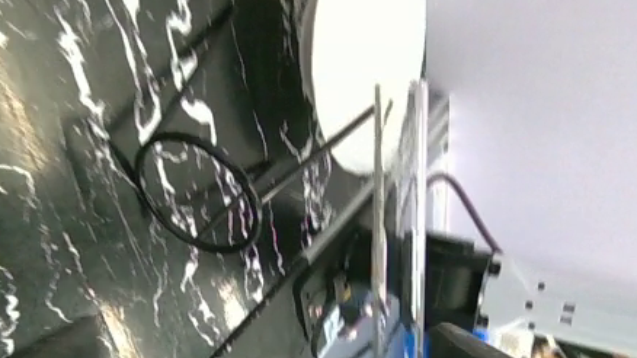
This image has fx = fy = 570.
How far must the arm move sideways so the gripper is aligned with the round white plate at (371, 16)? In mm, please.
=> 87 millimeters right.
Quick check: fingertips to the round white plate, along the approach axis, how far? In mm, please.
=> 398 millimeters.
